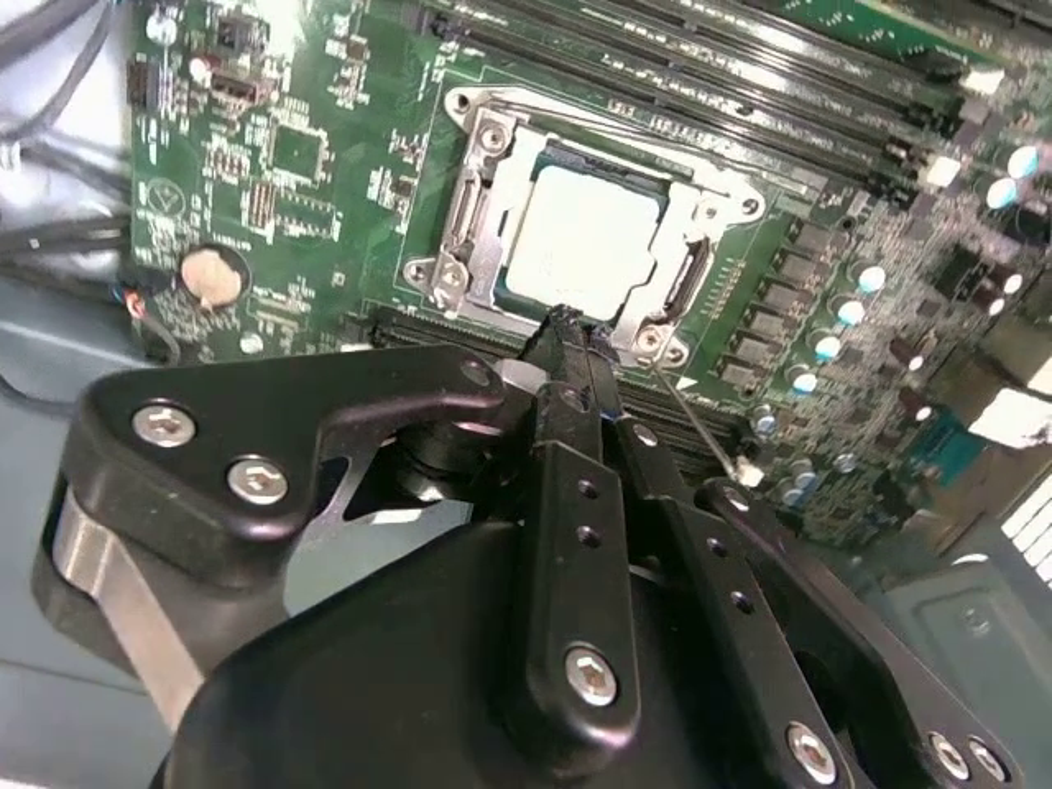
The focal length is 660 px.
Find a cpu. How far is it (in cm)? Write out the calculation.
Position in the image: (584, 237)
Edges: (521, 224), (652, 267)
Size in pixels = √((652 - 521)² + (267 - 224)²) = 138 px
True size ≈ 4.4 cm
Distance = focal length · true size / size in pixels = 660 · 4.4 / 138 = 21.0 cm
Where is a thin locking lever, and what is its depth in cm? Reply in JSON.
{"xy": [692, 421], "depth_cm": 24.3}
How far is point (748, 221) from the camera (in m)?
0.204
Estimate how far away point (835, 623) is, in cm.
9.4
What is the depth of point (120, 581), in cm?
6.8
